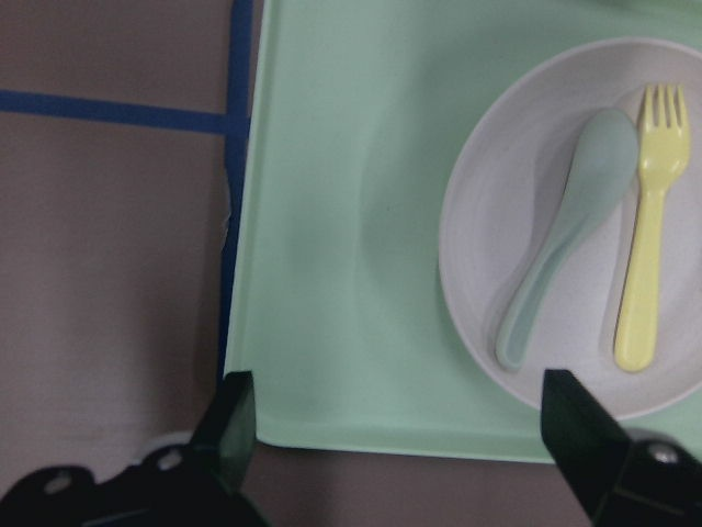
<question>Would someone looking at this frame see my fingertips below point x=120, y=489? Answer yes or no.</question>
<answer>No.</answer>
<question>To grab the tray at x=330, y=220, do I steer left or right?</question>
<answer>Pretty sure it's left.</answer>
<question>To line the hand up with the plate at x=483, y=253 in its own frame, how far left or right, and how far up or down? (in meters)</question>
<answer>It's 0.049 meters to the right and 0.021 meters up.</answer>
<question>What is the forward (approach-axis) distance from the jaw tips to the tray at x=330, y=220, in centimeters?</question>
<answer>The tray at x=330, y=220 is 10.5 centimeters ahead.</answer>
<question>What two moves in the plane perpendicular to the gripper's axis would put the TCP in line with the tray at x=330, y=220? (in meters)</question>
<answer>To line the gripper up with the tray at x=330, y=220 in its own frame, it should move 0.028 meters to the left and 0.038 meters up.</answer>
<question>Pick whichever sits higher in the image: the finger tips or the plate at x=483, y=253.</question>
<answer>In the image, the plate at x=483, y=253 appears higher than the finger tips.</answer>
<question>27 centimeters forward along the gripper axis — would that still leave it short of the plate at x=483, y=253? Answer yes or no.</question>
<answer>no</answer>
